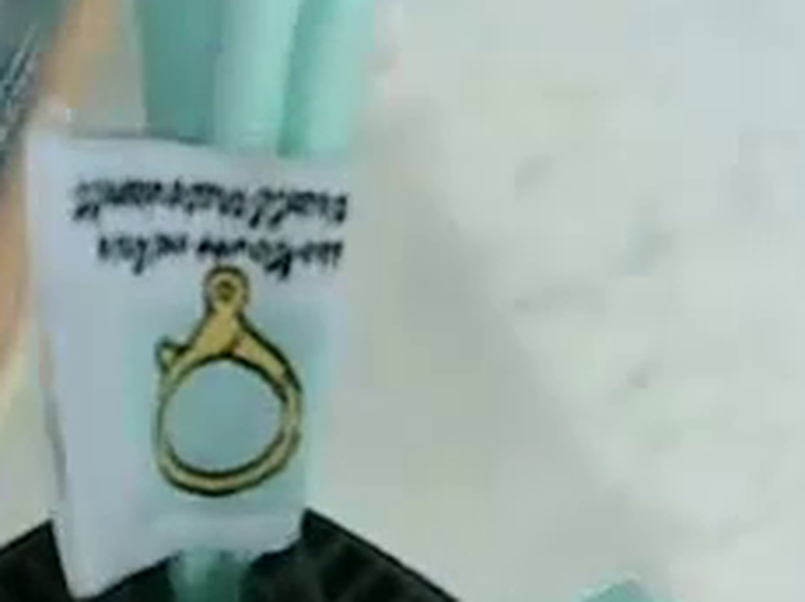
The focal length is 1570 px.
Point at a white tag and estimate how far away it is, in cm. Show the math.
Location: (183, 260)
Edges: (47, 364), (330, 364)
Size in pixels = 330 - 47 = 283 px
Physical size ≈ 2.2 cm
Distance = focal length · physical size / size in pixels = 1570 · 2.2 / 283 = 12.2 cm
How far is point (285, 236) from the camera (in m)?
0.116
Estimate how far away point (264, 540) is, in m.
0.127
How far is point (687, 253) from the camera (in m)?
0.319
